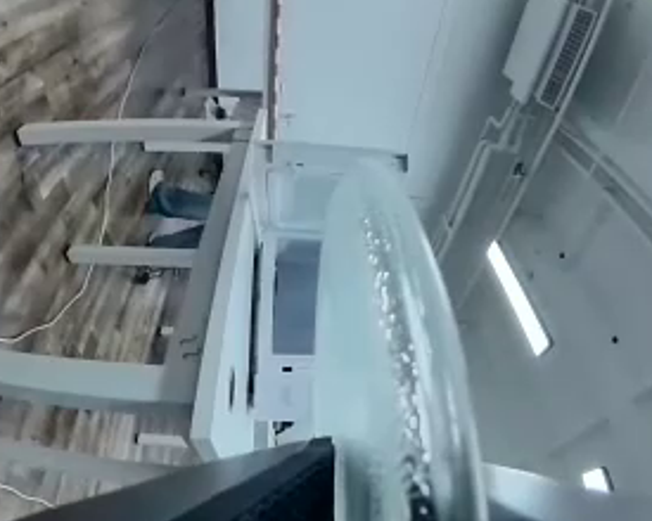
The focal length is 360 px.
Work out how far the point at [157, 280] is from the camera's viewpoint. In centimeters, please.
207.8 cm

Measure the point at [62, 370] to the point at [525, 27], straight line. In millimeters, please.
3872 mm

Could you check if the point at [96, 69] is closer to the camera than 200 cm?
yes

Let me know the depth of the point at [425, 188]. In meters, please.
4.125 m

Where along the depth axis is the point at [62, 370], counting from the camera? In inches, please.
15.1 in

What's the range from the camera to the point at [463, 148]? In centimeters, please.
376.0 cm

